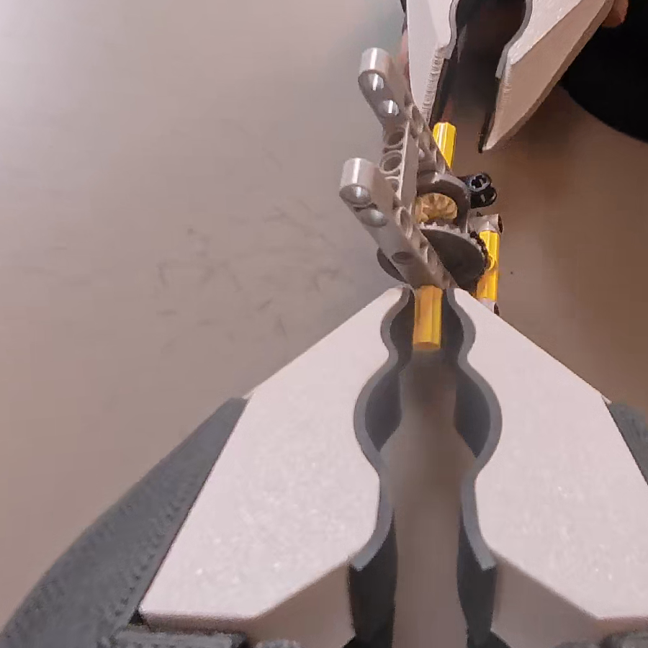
From the camera's viewpoint, the farther of point <94, 531> and the tabletop at <2, 106> is the tabletop at <2, 106>.
From the camera's viewpoint, the farther of point <413, 312> and point <469, 39> is point <469, 39>.
From the camera's viewpoint, the farther of the yellow axle at <427, 323> and point <496, 602> is the yellow axle at <427, 323>.
From the camera's viewpoint, the farther of point <15, 544> and point <137, 305> is point <137, 305>.
The distance from the camera to point <612, 203> is 0.270 m.
The vector from the yellow axle at <427, 323> to the tabletop at <2, 106> has a length of 0.112 m.
distance from point <496, 602> to point <612, 203> is roughly 0.256 m
